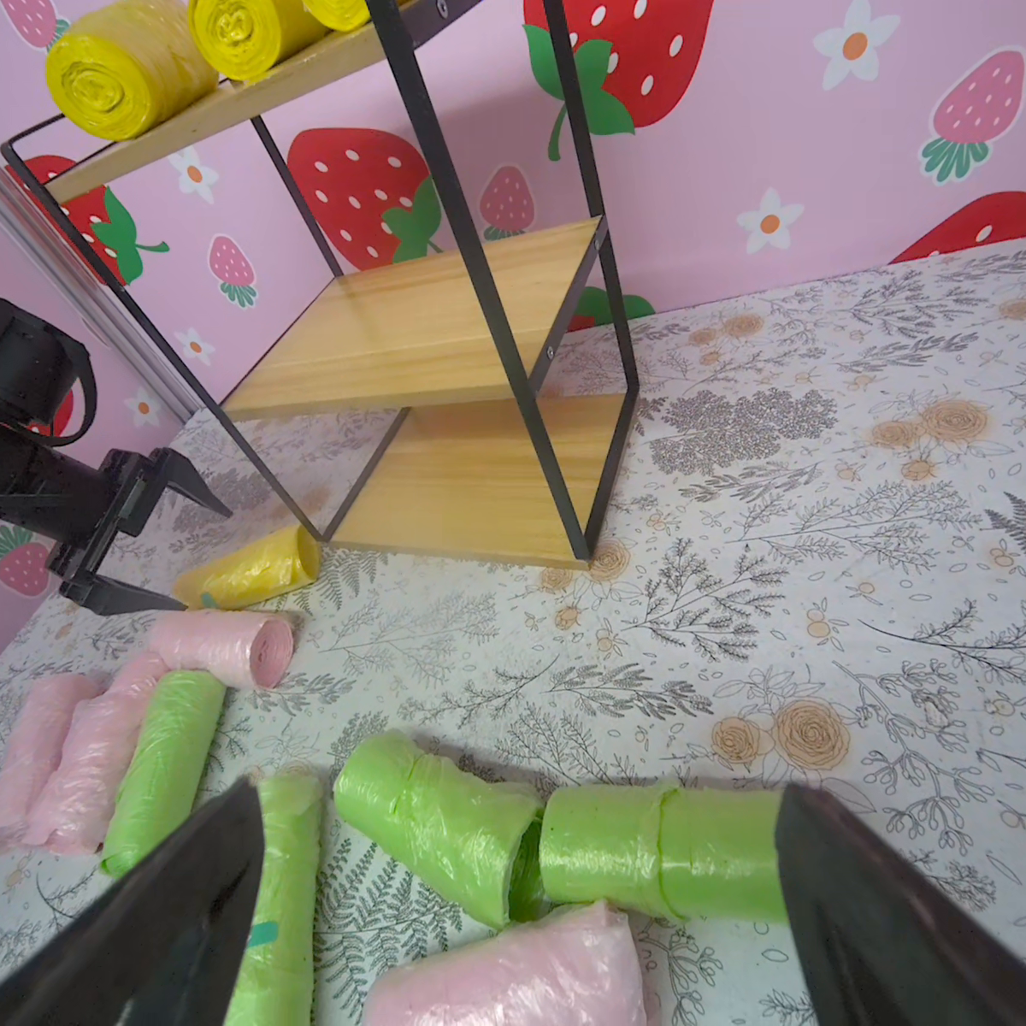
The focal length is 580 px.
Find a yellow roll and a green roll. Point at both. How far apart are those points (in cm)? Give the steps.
Yellow roll: pixel (127, 69), depth ≈ 30.9 cm
Green roll: pixel (179, 728), depth ≈ 44.8 cm
Offset across the image ≈ 38.6 cm
Depth offset = 44.8 - 30.9 = 13.9 cm
Distance = √(offset across the image² + depth offset²) = √(38.6² + 13.9²) = 41.0 cm
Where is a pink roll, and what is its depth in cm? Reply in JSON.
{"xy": [555, 970], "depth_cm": 26.4}
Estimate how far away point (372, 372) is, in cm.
43.1
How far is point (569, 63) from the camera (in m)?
0.400
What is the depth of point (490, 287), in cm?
30.8
